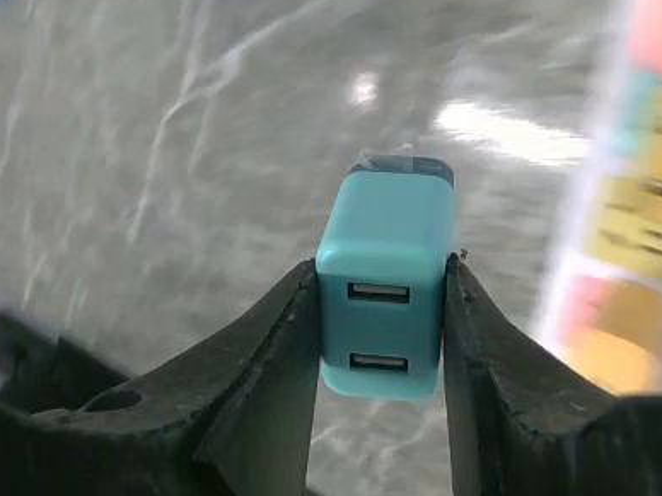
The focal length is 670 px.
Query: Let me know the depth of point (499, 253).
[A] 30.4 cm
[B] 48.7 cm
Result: [A]
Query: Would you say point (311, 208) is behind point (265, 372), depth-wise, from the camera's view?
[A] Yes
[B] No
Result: [A]
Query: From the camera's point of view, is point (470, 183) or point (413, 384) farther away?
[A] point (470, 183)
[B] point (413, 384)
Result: [A]
